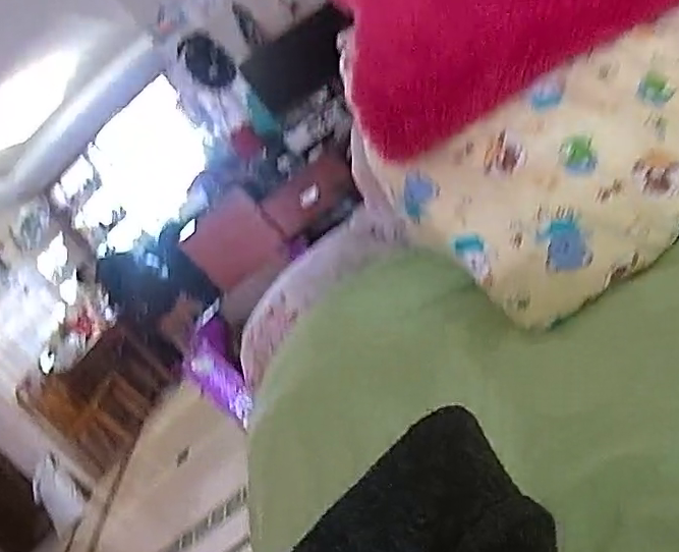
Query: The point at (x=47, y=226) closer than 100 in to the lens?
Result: Nope
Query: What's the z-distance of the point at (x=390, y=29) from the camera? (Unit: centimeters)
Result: 38.2 cm
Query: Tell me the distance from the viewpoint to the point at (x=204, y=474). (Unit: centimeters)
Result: 277.8 cm
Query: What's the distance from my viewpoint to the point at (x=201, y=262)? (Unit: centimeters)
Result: 267.0 cm
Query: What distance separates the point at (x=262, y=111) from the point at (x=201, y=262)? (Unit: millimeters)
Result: 682 mm
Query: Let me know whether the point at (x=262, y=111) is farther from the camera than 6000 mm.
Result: Nope
